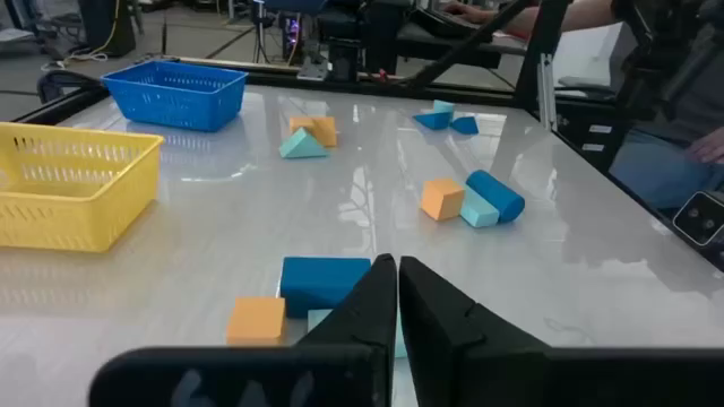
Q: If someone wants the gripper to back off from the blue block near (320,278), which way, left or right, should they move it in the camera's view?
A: Right
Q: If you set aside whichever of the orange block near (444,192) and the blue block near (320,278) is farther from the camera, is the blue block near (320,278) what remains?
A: Yes
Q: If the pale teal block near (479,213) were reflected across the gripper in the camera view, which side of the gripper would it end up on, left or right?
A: Left
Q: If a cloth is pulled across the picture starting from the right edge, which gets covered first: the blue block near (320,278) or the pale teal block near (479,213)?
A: The pale teal block
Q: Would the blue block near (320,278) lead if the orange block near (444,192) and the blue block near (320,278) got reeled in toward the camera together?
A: Yes
